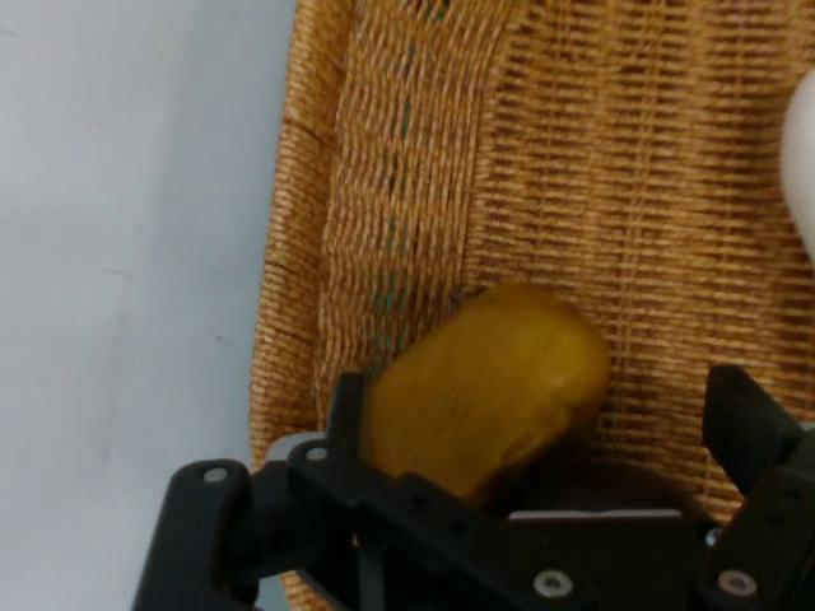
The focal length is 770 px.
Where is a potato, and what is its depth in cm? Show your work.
Location: (490, 388)
Endpoints: (431, 331), (532, 457)
Span in the image = sqrt((532 - 431)**2 + (457 - 331)**2) = 161 px
True span ~ 4.8 cm
Depth = focal length * true span / span in the image = 770 * 4.8 / 161 = 23.0 cm
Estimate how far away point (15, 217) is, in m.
0.363
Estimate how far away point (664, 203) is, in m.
0.267
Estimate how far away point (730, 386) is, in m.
0.168
